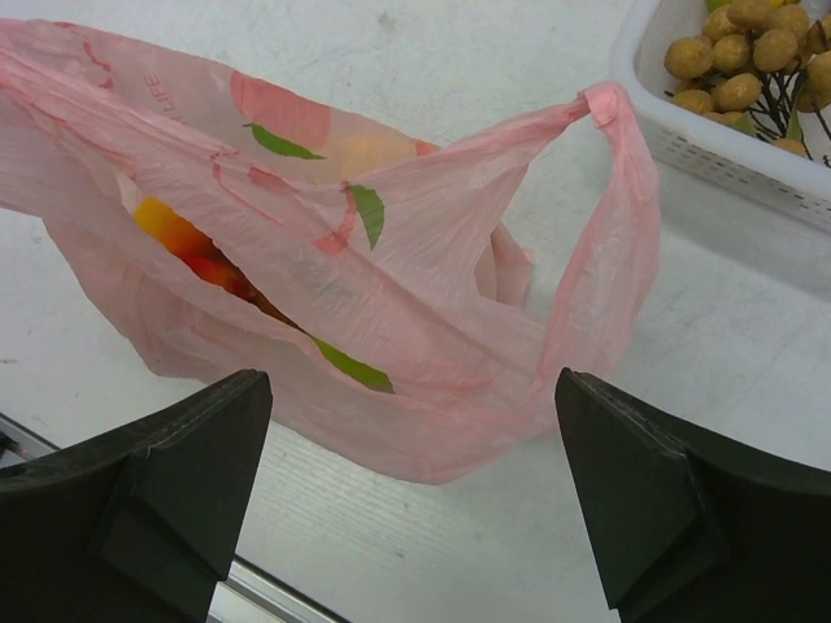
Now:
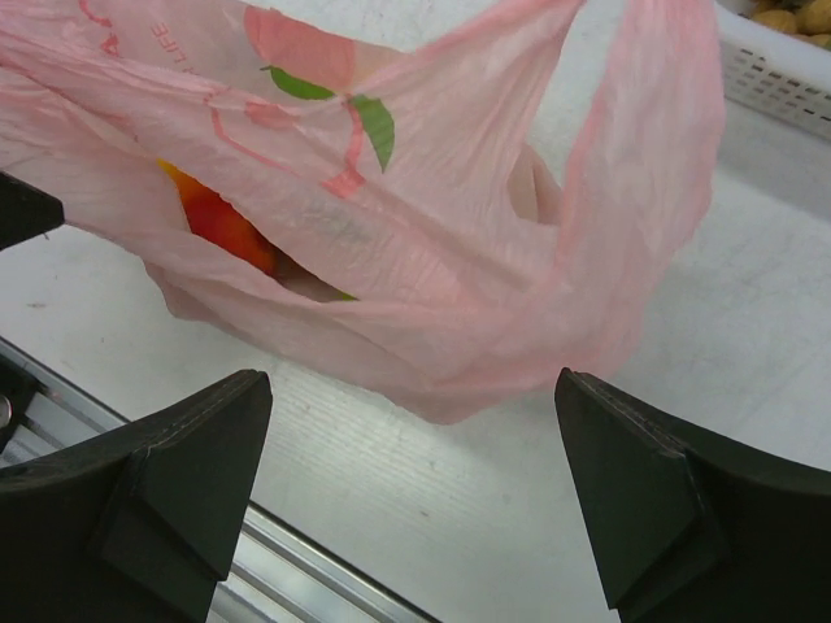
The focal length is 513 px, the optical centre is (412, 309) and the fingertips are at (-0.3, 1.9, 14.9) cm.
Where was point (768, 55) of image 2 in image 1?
[688, 134]
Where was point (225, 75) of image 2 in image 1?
[210, 127]
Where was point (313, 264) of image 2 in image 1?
[297, 312]
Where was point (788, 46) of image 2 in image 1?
[705, 126]
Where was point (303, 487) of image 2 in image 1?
[280, 534]
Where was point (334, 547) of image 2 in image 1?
[311, 592]
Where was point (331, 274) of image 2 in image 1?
[315, 321]
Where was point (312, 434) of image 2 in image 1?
[289, 481]
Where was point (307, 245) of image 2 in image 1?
[294, 294]
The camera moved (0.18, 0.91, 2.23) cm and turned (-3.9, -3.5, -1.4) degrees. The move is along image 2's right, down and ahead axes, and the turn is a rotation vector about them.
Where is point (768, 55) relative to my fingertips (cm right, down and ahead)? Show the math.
In image 1: (688, 134)
Lens distortion: small
Without the rotation = (688, 134) rotated by (3.9, 3.5, 1.4) degrees = (743, 94)
Parallax in y = 94 - 55 = 39 px
Pixels from centre = 94 - 309 = -215 px
Depth = (focal length * move down - pixels from centre * move ahead) / parallax = (513 * 0.91 - (-215) * 2.23) / 39 = (466.83 - (-479.45)) / 39 = 946.28 / 39 = 24.3 cm
Right of the camera: about 17.1 cm
Down from the camera: about -12.3 cm
Offset = (right, down, depth) - fingertips = (17.1, -12.3, 24.3) - (-0.3, 1.9, 14.9) = (17.4, -14.2, 9.4) cm
Is that point where the fingertips would close? no
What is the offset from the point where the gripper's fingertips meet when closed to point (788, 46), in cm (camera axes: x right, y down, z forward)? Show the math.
In image 1: (705, 126)
Lens distortion: small
Without the rotation = (705, 126) rotated by (3.9, 3.5, 1.4) degrees = (762, 86)
Parallax in y = 86 - 46 = 40 px
Pixels from centre = 86 - 309 = -223 px
Depth = (focal length * move down - pixels from centre * move ahead) / parallax = (513 * 0.91 - (-223) * 2.23) / 40 = (466.83 - (-497.29)) / 40 = 964.12 / 40 = 24.1 cm
Right of the camera: about 17.9 cm
Down from the camera: about -12.6 cm
Offset = (right, down, depth) - fingertips = (17.9, -12.6, 24.1) - (-0.3, 1.9, 14.9) = (18.2, -14.5, 9.2) cm
Is that point where the fingertips would close? no
